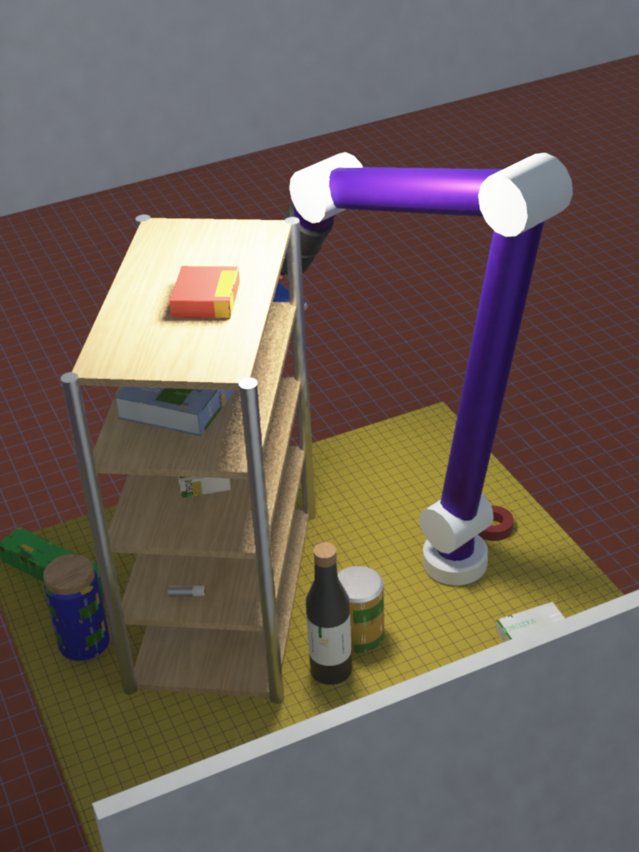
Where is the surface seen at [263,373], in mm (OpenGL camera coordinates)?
(-75, 69, -1704)

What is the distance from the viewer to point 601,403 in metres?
3.446

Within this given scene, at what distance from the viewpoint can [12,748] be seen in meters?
2.601

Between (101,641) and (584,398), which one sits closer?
(101,641)

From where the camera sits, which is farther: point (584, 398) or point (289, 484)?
point (584, 398)

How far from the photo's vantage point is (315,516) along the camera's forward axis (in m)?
2.089

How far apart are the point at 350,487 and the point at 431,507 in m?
0.270

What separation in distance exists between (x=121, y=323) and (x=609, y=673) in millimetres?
710

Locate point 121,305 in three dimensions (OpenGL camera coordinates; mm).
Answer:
(-248, 151, -1603)

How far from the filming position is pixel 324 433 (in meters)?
3.394

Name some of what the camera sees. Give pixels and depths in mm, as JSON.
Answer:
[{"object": "box", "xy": [205, 291], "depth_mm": 1574}, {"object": "battery", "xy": [186, 591], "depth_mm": 1742}]

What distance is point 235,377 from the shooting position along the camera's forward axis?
1.469 meters

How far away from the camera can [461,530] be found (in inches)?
74.14

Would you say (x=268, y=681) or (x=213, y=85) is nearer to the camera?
(x=268, y=681)

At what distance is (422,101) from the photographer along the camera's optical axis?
5.005 m

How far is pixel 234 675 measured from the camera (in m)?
1.810

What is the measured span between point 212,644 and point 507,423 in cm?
170.3

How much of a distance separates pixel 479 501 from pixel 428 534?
103 millimetres
